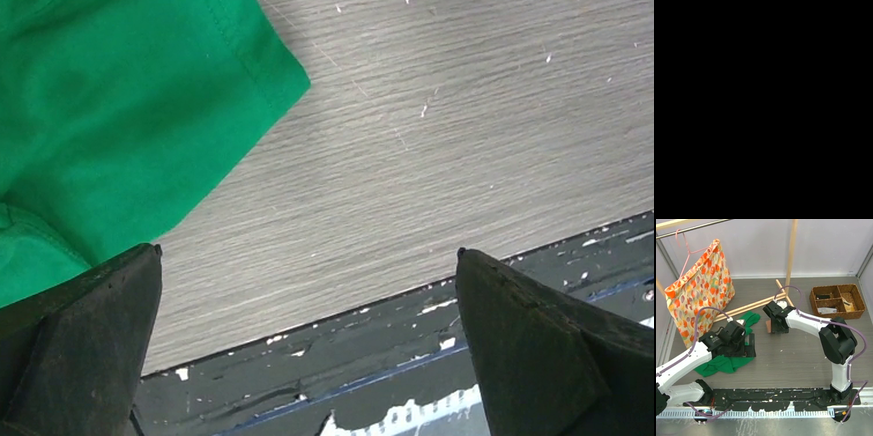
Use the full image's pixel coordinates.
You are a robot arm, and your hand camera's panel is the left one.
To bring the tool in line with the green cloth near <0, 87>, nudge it left.
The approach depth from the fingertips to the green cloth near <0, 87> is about 62 millimeters.
